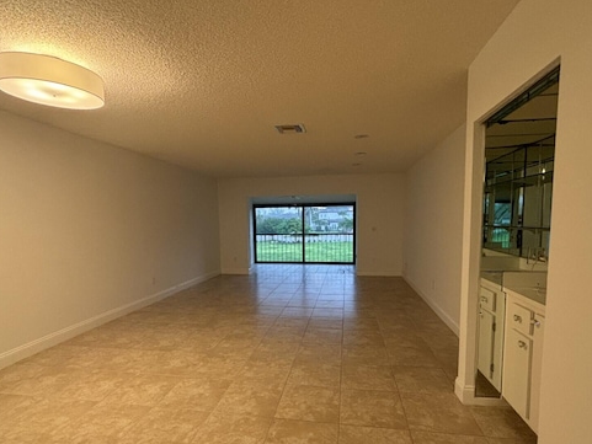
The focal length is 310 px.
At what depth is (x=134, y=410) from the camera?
207cm

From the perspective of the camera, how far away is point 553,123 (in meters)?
2.62

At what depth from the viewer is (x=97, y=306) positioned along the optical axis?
12.7ft

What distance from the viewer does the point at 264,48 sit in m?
1.92

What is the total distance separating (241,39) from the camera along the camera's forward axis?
1837mm

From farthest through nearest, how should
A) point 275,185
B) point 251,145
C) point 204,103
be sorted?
point 275,185
point 251,145
point 204,103

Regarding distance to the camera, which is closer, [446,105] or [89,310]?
[446,105]

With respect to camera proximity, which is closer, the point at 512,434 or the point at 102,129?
the point at 512,434

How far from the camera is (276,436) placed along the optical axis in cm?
179

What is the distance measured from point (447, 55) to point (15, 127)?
371 cm

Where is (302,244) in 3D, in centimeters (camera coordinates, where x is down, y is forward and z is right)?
(71, 911, 19)

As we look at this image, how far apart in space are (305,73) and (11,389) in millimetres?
3305

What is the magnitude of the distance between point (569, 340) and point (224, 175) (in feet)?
21.9

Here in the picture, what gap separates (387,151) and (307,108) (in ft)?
7.43

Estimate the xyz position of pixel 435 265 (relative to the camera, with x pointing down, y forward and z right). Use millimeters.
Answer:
(639, 4368, 1995)

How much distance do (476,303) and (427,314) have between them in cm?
227

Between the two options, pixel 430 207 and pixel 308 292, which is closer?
pixel 430 207

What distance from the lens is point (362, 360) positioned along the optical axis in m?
2.78

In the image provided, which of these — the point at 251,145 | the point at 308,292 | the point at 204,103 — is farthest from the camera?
the point at 308,292

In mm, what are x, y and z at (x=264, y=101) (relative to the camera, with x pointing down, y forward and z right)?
(-1004, 2728, -268)

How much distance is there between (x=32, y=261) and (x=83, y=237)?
658 mm

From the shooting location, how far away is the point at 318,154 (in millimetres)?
4856

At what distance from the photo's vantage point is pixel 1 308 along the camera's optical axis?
2774mm
